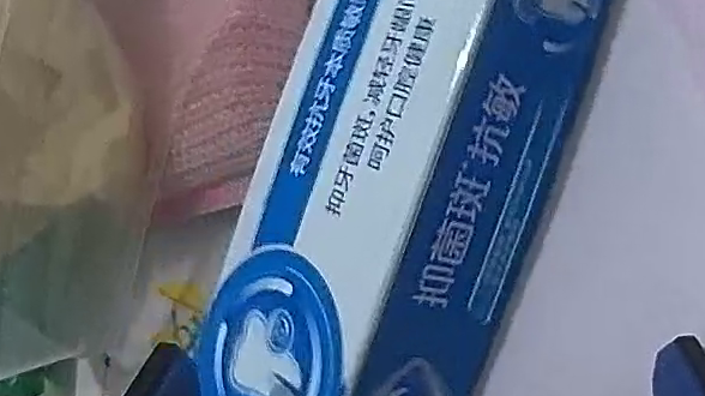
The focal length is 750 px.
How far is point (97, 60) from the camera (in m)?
0.174
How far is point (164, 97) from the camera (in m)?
0.188
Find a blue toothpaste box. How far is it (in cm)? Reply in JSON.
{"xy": [398, 293], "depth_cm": 12.9}
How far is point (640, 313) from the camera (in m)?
0.132
